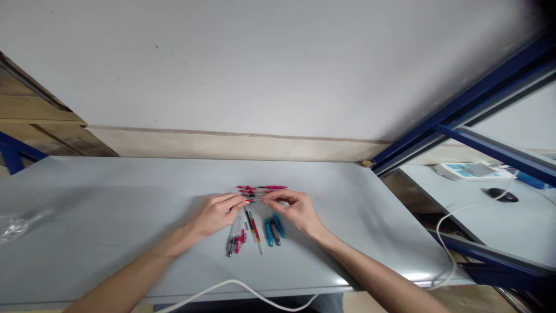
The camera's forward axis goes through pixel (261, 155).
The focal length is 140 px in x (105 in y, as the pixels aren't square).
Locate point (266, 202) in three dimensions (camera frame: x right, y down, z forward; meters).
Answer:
(0.010, 0.131, 0.292)

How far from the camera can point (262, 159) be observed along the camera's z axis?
48.6 centimetres

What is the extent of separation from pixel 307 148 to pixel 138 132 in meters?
0.524

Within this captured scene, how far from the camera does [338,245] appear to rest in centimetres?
23.4

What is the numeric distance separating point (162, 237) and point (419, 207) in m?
1.499

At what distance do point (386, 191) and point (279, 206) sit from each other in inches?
15.33

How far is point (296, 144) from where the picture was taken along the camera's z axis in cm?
44.4

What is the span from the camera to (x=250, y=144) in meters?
0.439

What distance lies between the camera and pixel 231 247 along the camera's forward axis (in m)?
0.278

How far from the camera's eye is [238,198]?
285 millimetres

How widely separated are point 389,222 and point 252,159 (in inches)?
20.76

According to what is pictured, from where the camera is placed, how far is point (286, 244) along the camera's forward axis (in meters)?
0.289

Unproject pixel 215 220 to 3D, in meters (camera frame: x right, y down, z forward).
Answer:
(-0.086, 0.159, 0.257)

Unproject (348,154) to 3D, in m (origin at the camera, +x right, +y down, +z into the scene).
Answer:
(0.299, -0.009, 0.475)

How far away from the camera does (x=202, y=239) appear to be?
0.258 m

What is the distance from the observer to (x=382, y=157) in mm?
471

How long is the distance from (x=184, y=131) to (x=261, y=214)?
383 millimetres
